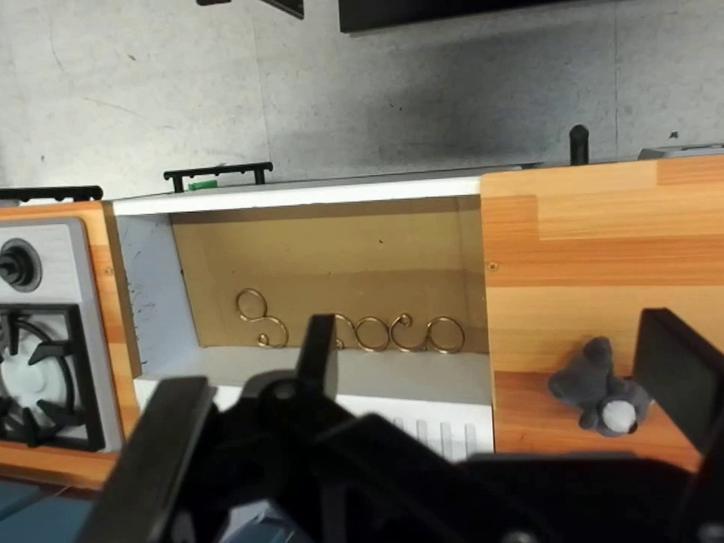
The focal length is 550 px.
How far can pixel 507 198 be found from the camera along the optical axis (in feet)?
1.186

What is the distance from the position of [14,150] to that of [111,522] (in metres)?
1.542

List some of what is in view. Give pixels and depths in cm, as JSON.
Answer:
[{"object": "stubby lobes", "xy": [599, 355], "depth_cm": 34.4}]

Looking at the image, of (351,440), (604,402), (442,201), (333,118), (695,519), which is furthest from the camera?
(333,118)

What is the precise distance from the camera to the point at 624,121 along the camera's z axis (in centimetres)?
84.1

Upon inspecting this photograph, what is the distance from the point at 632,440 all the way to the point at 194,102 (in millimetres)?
1046

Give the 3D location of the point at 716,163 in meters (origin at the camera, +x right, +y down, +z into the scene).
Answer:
(0.205, -0.063, 0.308)

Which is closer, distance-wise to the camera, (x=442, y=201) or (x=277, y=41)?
(x=442, y=201)

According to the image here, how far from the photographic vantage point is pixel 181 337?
585mm

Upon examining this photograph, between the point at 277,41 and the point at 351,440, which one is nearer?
the point at 351,440

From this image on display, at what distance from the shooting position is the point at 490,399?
1.337 feet

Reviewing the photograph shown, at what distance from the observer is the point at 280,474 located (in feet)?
0.383

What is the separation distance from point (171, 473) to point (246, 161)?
1.088 metres

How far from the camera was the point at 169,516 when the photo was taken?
0.082 metres

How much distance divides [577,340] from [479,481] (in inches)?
12.16

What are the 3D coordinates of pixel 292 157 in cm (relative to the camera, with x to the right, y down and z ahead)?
(-13.3, -22.2, 108.6)

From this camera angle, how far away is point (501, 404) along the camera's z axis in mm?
391

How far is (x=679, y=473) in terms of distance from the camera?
0.090 m
